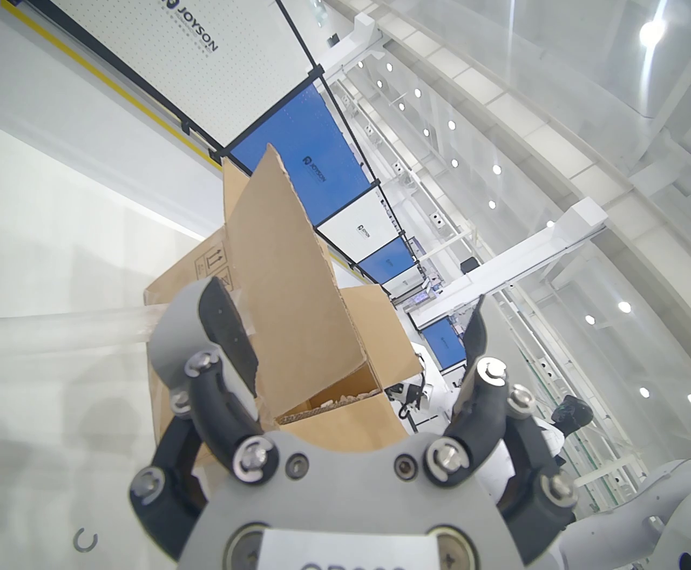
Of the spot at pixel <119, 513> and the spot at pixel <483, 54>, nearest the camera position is the spot at pixel <119, 513>.
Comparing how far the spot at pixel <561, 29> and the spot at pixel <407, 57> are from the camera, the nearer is the spot at pixel <561, 29>.
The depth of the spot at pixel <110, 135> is 1.28 m.
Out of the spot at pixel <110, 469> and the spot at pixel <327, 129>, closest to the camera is the spot at pixel <110, 469>.
